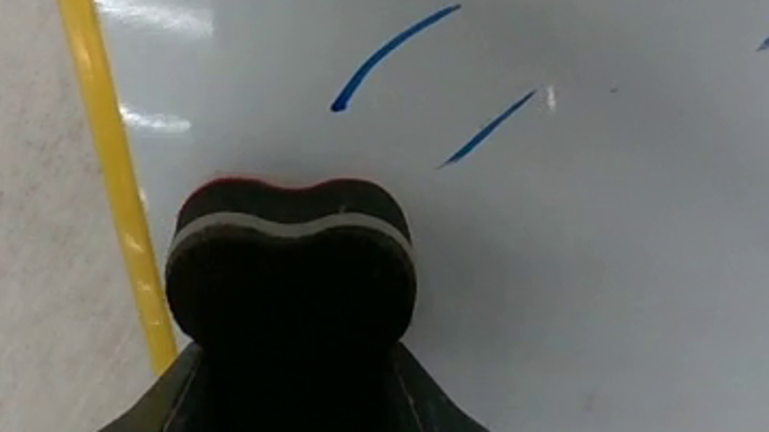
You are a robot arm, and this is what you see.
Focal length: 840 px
1. To grasp the small black eraser, what opening width is needed?
38 mm
2. Need depth of the small black eraser from the camera.
129 mm
